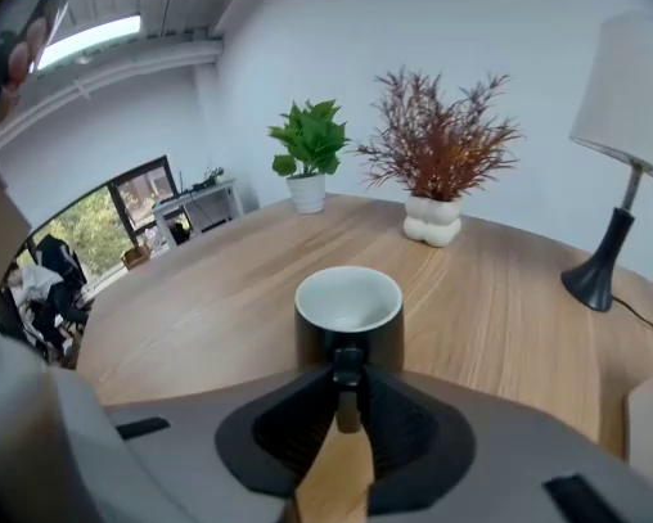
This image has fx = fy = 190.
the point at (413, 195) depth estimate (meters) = 0.305
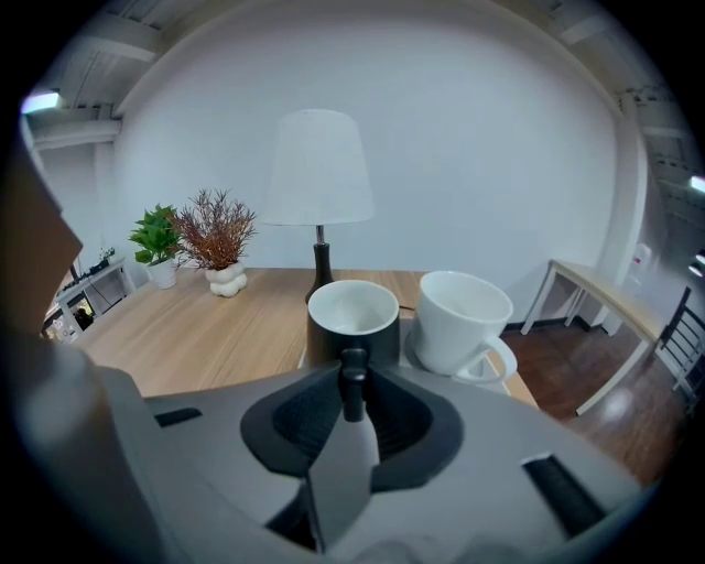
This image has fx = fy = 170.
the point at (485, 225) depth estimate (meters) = 0.702
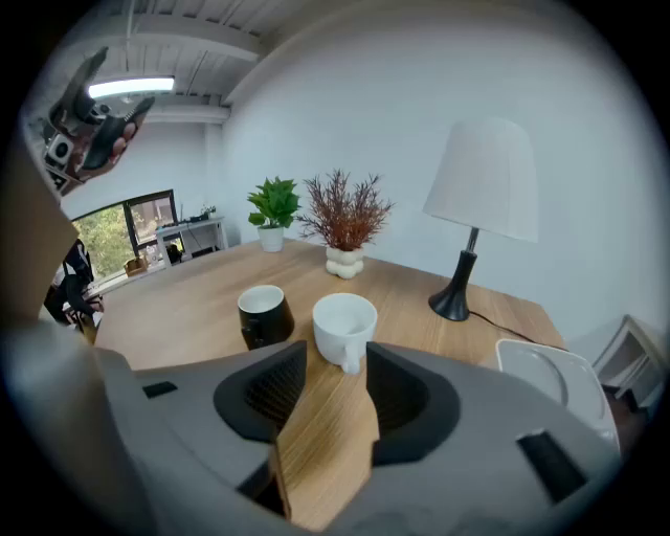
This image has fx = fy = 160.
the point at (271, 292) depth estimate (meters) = 0.250
